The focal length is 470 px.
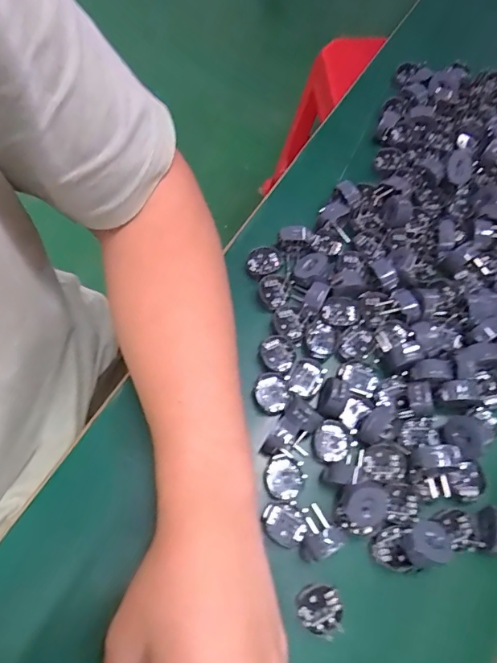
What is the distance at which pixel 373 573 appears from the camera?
31.7 cm

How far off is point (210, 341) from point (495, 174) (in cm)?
32.1

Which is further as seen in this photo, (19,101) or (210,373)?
(210,373)

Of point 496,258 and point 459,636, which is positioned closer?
point 459,636

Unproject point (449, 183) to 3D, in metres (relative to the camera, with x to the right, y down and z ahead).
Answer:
(0.181, -0.134, 0.425)

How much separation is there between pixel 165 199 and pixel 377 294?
0.18m

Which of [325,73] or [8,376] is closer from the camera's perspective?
[8,376]

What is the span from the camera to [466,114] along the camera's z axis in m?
0.46

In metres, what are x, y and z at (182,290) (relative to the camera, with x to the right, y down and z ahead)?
(-0.042, -0.026, 0.292)

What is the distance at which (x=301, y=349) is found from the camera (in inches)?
14.09

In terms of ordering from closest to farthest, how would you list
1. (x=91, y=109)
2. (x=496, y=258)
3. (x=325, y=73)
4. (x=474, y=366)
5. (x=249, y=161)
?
(x=91, y=109)
(x=474, y=366)
(x=496, y=258)
(x=325, y=73)
(x=249, y=161)

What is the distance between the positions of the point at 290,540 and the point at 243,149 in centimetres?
117.8

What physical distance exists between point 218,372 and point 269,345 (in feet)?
0.25

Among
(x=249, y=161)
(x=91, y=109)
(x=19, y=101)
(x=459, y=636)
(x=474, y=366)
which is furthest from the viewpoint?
(x=249, y=161)

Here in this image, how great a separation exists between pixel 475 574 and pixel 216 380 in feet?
0.68

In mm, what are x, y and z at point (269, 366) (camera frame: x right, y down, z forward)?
(16, 26, 354)

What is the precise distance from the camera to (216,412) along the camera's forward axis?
28.4 cm

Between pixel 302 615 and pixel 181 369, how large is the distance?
0.541 ft

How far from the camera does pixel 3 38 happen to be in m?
0.20

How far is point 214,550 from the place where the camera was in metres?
0.25

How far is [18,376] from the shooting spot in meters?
0.32

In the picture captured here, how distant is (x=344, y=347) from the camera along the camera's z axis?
362 mm

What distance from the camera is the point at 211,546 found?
0.25 meters
